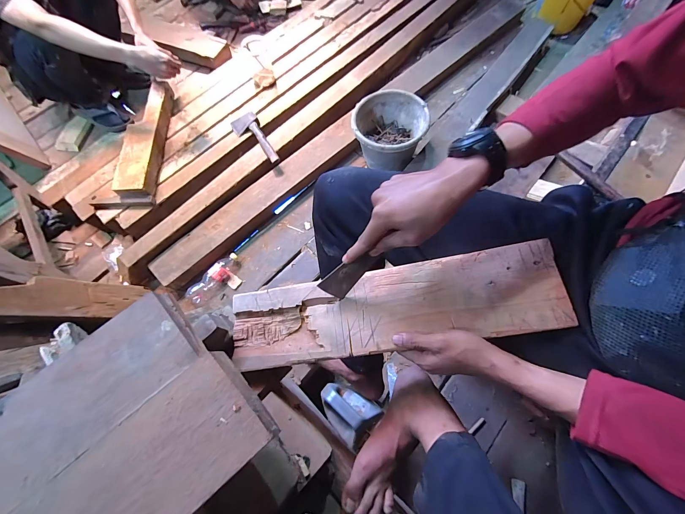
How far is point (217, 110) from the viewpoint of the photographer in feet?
4.044

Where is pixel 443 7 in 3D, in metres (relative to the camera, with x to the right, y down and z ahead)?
(0.491, -1.209, 1.427)

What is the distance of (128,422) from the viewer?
0.998 feet

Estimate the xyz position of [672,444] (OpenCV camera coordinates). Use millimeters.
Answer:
(297, 168, 265)

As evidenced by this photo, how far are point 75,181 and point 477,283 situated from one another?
1.371 meters

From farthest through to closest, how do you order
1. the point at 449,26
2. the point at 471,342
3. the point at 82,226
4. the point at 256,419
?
the point at 449,26
the point at 82,226
the point at 471,342
the point at 256,419

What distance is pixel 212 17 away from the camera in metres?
1.579

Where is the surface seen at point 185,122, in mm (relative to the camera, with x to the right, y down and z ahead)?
(-630, -538, 1180)

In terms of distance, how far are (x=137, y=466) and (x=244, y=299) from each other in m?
0.231

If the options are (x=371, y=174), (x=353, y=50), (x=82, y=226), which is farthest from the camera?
(x=353, y=50)

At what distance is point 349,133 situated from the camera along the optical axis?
1.213 m

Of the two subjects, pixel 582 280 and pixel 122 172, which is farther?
pixel 122 172

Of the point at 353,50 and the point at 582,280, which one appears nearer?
the point at 582,280

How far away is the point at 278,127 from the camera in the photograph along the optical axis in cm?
118.6

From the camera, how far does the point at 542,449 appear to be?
887mm

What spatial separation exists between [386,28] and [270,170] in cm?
91.6

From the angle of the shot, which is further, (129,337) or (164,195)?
(164,195)

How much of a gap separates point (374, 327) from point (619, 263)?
11.99 inches

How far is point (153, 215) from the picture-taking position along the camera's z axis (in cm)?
106.4

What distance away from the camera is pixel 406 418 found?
0.445 m

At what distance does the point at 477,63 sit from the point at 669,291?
152.7 cm

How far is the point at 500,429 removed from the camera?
898 mm

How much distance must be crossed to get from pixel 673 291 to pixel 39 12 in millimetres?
1529
